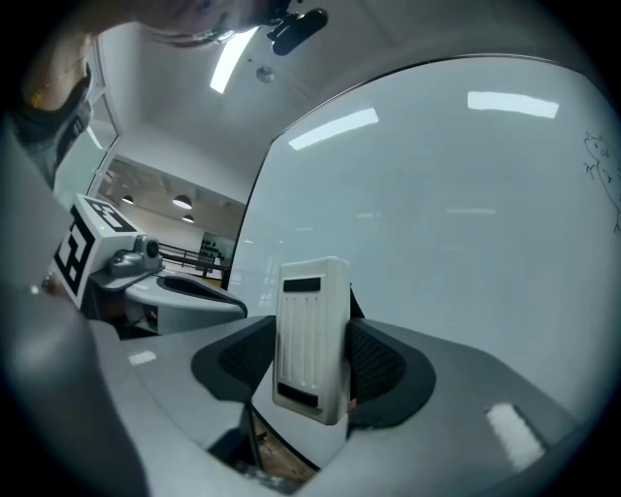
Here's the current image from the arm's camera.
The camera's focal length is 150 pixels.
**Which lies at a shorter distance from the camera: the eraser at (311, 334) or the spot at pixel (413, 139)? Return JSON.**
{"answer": "eraser at (311, 334)"}

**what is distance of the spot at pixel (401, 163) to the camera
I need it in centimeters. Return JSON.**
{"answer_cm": 17.3}

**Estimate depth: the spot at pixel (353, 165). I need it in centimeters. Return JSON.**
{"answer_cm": 22.9}

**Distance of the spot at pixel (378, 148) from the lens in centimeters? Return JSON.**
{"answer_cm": 20.3}

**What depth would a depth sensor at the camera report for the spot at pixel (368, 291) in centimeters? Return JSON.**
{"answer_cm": 16.3}

